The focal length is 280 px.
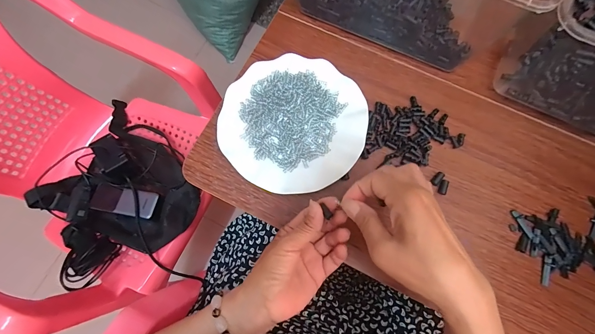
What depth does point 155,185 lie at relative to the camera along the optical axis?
62.0cm

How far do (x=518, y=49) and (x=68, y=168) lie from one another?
80.6 cm

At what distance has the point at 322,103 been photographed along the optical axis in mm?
373

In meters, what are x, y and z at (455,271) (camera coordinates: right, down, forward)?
(0.121, 0.080, 0.212)

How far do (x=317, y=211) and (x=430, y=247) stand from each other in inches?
4.37

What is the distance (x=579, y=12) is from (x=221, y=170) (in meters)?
0.576

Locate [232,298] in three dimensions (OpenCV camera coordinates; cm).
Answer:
(-6.5, 13.1, 27.5)

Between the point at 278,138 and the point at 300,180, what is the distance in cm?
6.5

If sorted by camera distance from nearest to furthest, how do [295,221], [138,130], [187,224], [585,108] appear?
[295,221] → [585,108] → [187,224] → [138,130]

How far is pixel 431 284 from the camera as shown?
211mm

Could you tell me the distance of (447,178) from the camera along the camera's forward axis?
359 mm

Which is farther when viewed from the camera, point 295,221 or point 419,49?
point 419,49

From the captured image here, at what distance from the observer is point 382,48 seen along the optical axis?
410 mm

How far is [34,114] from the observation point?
20.96 inches

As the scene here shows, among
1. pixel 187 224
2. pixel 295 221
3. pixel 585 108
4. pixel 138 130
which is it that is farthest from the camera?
pixel 138 130

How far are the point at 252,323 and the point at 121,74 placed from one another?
1052mm

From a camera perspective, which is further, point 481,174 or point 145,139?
point 145,139

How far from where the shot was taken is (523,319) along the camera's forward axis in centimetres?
32.3

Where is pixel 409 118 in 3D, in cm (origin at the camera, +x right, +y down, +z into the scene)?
(15.3, -6.6, 37.6)

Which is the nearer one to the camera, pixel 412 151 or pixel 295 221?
pixel 295 221

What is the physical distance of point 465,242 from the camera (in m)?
0.343

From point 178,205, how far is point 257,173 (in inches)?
10.82

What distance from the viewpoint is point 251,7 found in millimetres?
944
